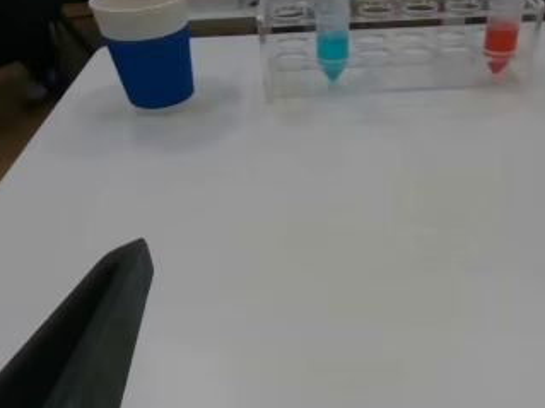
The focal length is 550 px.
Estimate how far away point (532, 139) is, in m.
0.430
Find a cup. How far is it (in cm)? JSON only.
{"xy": [140, 55], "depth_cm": 44.1}
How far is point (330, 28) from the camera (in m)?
0.459
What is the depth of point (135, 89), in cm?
46.6
